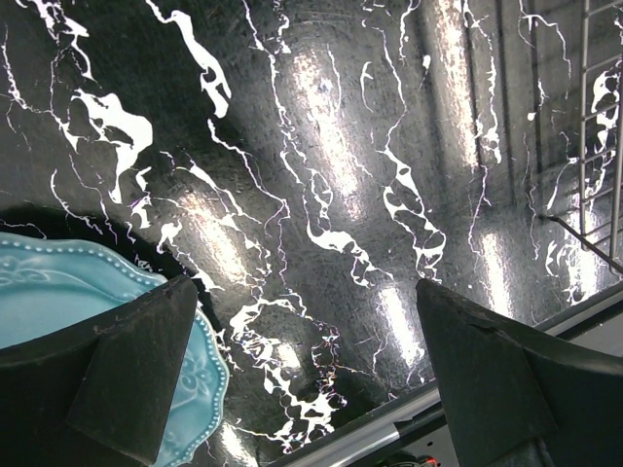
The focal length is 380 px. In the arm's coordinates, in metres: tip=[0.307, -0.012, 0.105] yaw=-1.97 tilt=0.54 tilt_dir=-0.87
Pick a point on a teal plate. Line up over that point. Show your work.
Teal plate: at (56, 282)
Where the gripper would land: (269, 212)
Gap right in the picture ≈ -0.120 m
Gap up in the picture ≈ -0.028 m
Picture right, in the arm's axes = (cos(yaw), sin(yaw)) = (cos(-1.97), sin(-1.97)) = (-0.389, -0.921)
Picture up, in the arm's axes = (-sin(yaw), cos(yaw)) = (0.921, -0.389)
Move = gap right * picture right + gap up * picture up = -0.120 * (-0.389, -0.921) + (-0.028) * (0.921, -0.389) = (0.021, 0.121) m
Target = tip + move = (0.307, -0.012) + (0.021, 0.121) = (0.328, 0.109) m
Distance to move = sqrt(0.021^2 + 0.121^2) = 0.123 m
Lined up before the move (within 0.02 m)? 0.123 >= 0.02, so no
